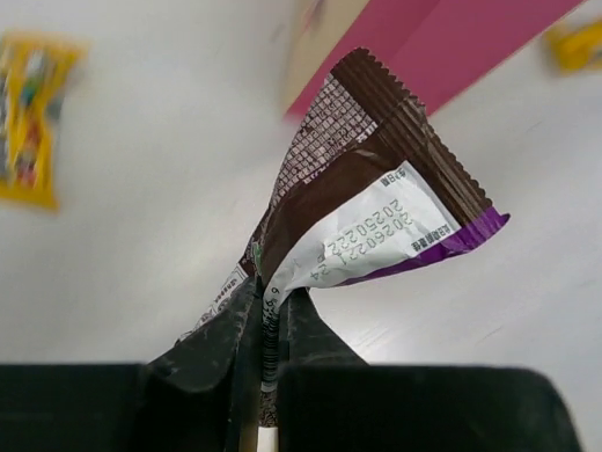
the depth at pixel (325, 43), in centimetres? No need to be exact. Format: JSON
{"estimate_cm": 30}
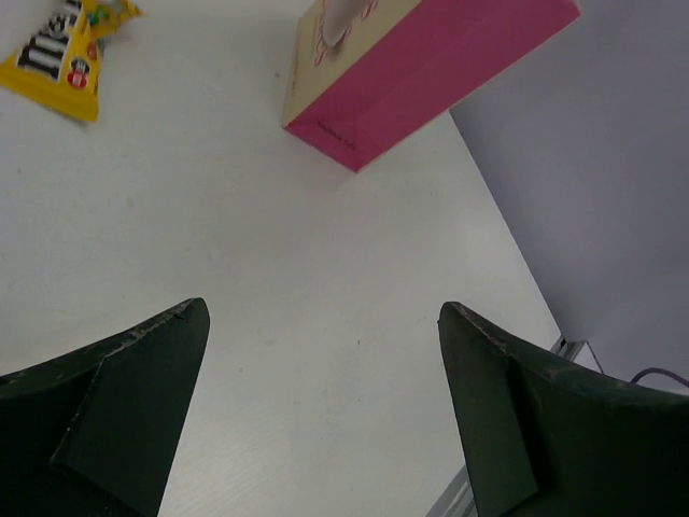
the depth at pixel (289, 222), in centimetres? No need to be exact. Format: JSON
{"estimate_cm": 41}
